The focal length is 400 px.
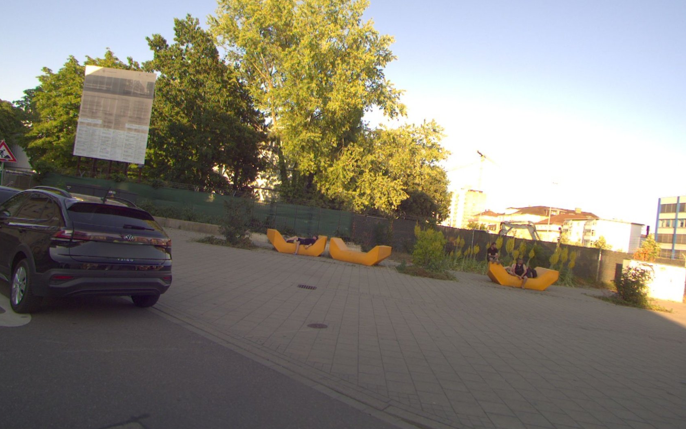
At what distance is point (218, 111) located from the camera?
110 feet

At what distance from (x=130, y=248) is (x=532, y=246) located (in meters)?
22.6

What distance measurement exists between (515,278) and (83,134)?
91.3 feet

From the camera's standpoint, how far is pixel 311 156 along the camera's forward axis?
33.2 m

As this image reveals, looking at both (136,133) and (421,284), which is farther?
(136,133)

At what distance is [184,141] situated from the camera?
32444mm

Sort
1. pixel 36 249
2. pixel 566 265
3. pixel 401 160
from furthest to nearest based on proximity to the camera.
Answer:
pixel 401 160 > pixel 566 265 > pixel 36 249

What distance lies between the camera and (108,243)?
15.8ft

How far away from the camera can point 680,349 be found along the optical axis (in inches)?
352

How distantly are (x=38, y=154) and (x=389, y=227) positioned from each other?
47385mm

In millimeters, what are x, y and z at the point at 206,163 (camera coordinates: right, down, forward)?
(-11236, -4023, 32762)

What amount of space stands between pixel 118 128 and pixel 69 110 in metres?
23.8

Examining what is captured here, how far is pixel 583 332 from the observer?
365 inches

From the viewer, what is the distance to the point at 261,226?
74.1 ft

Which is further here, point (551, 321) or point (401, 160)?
point (401, 160)

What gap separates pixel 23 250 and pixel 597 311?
15365 millimetres

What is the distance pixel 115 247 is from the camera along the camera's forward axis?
16.0 ft

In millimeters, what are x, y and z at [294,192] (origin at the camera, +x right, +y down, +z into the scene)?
(-4376, -1878, 36085)

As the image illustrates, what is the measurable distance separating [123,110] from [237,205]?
14233 mm

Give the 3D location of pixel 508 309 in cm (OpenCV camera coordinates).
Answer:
(457, 253, 1126)

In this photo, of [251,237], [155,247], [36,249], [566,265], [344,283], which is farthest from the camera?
[566,265]

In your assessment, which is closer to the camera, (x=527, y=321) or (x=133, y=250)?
(x=133, y=250)

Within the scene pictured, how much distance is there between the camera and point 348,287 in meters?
11.2
